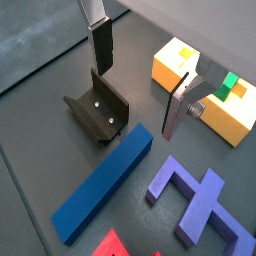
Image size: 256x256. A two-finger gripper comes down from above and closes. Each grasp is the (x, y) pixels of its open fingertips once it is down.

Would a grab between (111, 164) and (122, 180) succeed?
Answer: No

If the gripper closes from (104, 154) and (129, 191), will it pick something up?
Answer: Yes

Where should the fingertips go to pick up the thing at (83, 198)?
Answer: [[94, 164], [124, 200]]

